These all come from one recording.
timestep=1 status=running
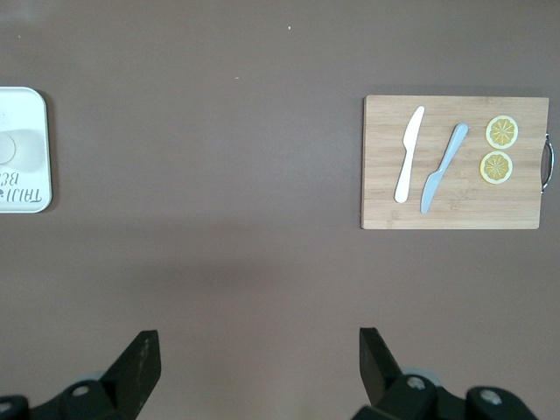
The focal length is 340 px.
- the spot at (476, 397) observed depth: 3.7 inches
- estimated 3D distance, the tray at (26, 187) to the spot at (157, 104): 11.1 inches
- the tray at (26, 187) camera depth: 23.9 inches
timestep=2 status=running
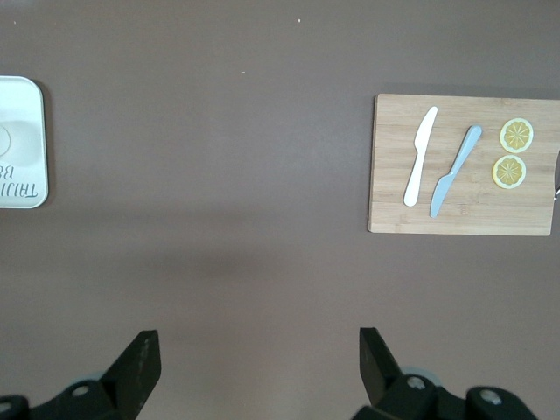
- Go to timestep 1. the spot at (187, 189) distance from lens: 24.2 inches
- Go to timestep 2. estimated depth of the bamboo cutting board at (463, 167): 23.1 inches
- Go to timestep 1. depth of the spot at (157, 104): 23.6 inches
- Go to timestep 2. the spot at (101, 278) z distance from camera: 24.0 inches
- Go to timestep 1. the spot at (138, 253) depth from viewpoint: 24.6 inches
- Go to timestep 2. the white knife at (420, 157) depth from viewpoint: 22.8 inches
